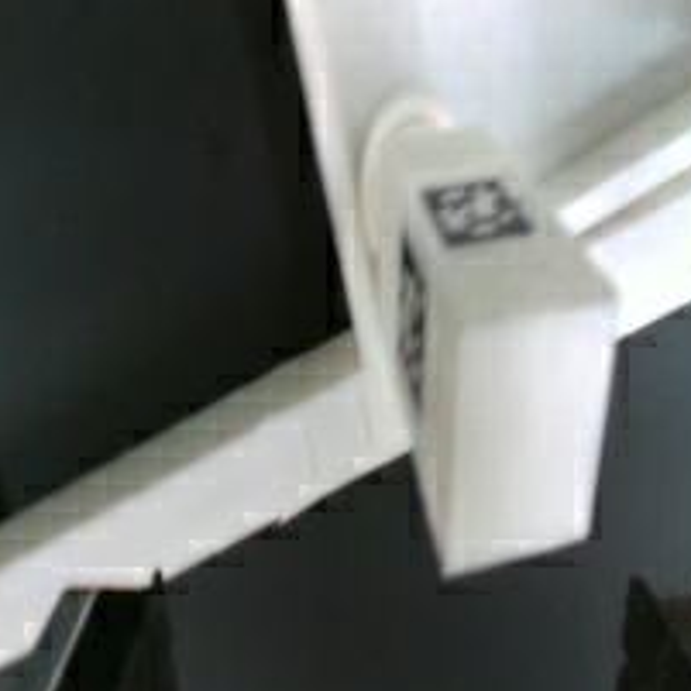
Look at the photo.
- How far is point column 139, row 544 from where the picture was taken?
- 193 millimetres.
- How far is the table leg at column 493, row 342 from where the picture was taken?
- 93 millimetres.
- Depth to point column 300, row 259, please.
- 204 millimetres.
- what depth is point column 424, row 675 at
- 236 millimetres.
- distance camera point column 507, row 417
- 97 millimetres.
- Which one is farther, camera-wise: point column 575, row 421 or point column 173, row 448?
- Point column 173, row 448.
